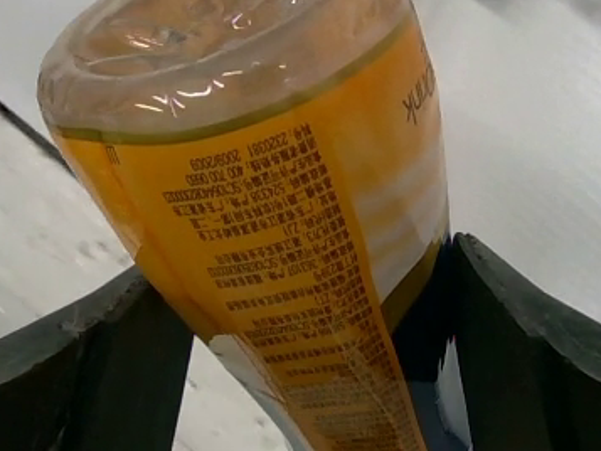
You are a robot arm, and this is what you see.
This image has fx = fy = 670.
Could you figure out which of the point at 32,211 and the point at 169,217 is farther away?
The point at 32,211, it's more distant.

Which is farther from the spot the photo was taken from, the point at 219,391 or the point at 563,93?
The point at 219,391, it's more distant.

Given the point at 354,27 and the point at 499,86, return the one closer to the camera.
The nearer one is the point at 354,27.

